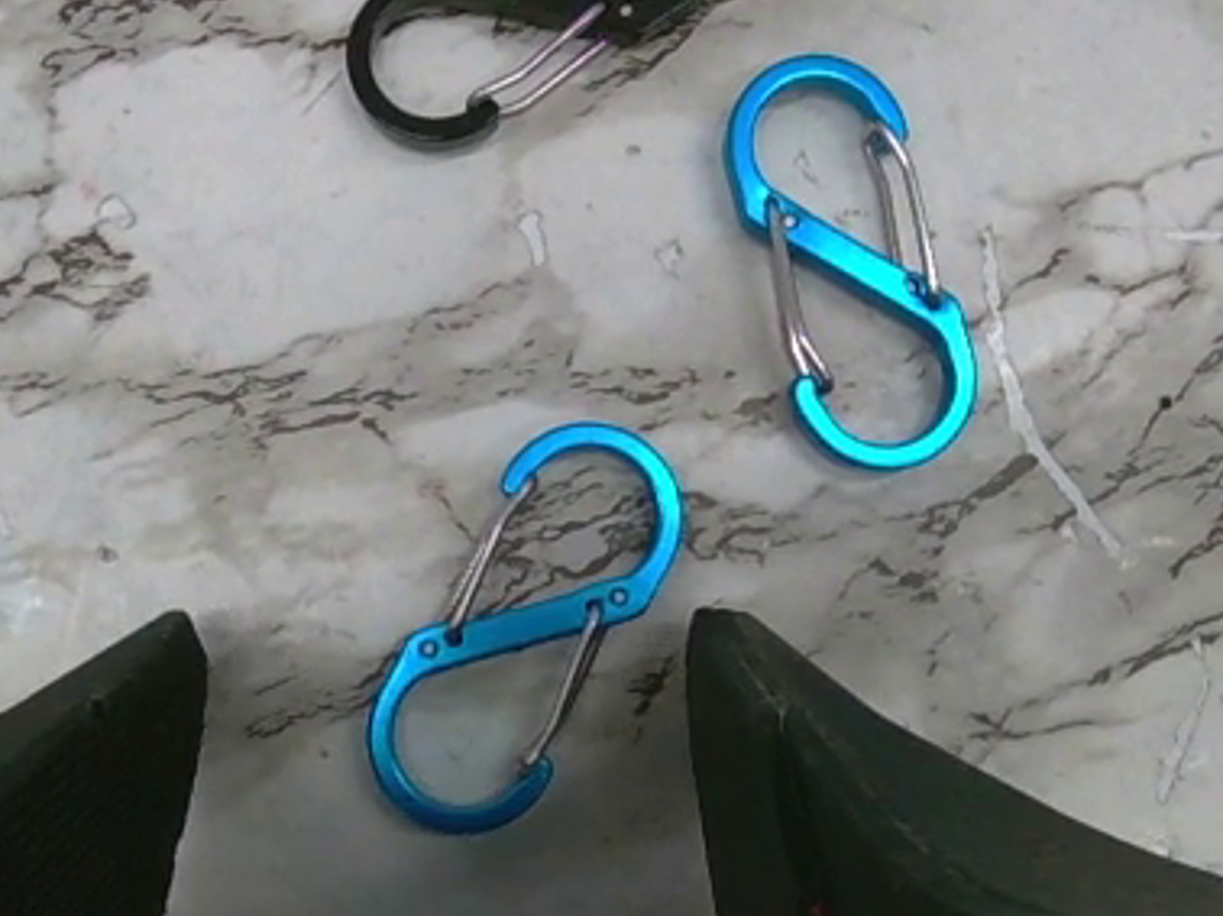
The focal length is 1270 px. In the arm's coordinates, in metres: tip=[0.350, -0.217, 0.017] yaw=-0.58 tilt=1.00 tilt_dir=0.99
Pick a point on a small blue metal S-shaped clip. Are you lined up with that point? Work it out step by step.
Small blue metal S-shaped clip: pixel (525, 629)
Going straight down, the gripper lands at: (446, 640)
Gap right in the image ≈ 0.009 m
Gap up in the image ≈ 0.001 m
Image right, in the arm's axes = (cos(yaw), sin(yaw)) = (cos(-0.58), sin(-0.58)) = (0.836, -0.548)
Image up, in the arm's axes = (-sin(yaw), cos(yaw)) = (0.548, 0.836)
Move = gap right × image right + gap up × image up = 0.009 × (0.836, -0.548) + 0.001 × (0.548, 0.836) = (0.008, -0.004) m
Target = tip + move = (0.350, -0.217) + (0.008, -0.004) = (0.358, -0.221) m
Distance to move = √(0.008² + (-0.004)²) = 0.009 m
Lined up (within 0.02 m)? 0.009 < 0.02, so yes
